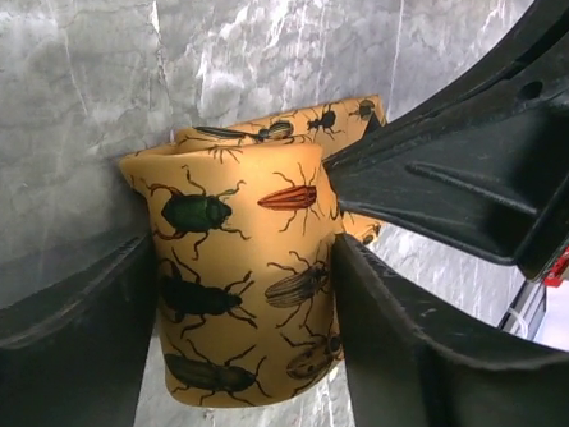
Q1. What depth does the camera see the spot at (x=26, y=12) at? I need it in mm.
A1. 120 mm.

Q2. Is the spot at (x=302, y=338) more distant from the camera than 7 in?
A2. No.

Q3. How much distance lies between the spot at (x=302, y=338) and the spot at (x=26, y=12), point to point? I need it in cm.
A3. 10.9 cm.

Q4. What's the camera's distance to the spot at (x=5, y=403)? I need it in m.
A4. 0.062 m.

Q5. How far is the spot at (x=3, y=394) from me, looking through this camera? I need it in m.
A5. 0.062 m.

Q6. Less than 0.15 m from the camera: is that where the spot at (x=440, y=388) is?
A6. Yes.

